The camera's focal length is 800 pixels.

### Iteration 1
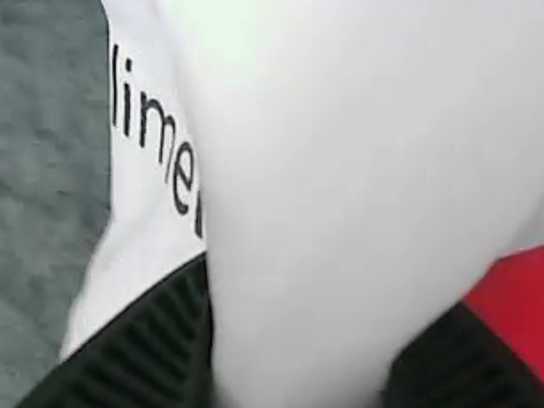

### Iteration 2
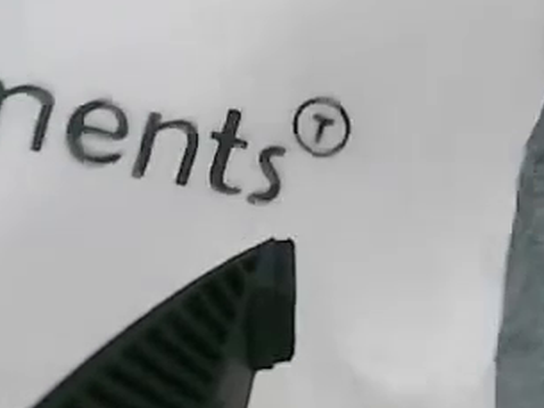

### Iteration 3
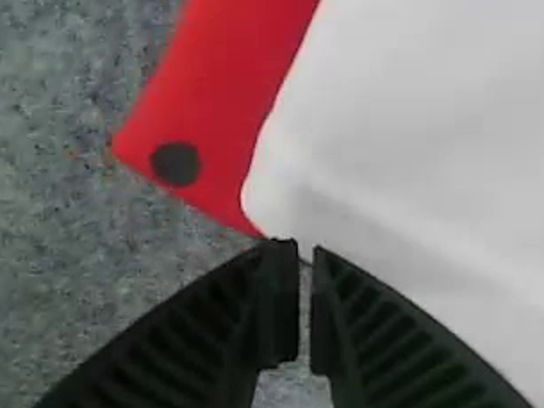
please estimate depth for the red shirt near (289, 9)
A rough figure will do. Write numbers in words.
one hundred twenty-six millimetres
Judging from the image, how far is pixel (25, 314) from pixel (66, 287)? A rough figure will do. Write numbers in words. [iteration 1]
fifteen millimetres
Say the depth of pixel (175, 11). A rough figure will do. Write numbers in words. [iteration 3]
one hundred seventy-eight millimetres
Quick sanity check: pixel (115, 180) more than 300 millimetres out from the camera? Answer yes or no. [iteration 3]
no
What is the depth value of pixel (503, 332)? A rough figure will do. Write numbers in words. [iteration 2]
two hundred sixty-nine millimetres
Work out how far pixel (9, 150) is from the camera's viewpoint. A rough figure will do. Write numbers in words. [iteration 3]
two hundred nine millimetres
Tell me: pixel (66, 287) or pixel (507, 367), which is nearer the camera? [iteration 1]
pixel (507, 367)
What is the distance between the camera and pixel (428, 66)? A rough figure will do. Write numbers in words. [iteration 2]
two hundred twenty-eight millimetres
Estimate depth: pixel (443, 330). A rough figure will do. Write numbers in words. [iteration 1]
one hundred nine millimetres
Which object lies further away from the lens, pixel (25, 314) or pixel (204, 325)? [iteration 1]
pixel (25, 314)
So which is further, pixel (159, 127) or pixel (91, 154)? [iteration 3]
pixel (91, 154)
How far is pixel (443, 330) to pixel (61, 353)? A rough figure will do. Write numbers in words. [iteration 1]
one hundred ninety millimetres
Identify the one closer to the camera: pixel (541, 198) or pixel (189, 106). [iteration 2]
pixel (189, 106)
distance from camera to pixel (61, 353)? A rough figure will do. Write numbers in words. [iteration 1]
two hundred seventy-three millimetres
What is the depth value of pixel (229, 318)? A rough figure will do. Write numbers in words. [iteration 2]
one hundred fourteen millimetres
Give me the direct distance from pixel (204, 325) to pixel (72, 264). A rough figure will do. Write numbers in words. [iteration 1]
one hundred sixty-eight millimetres
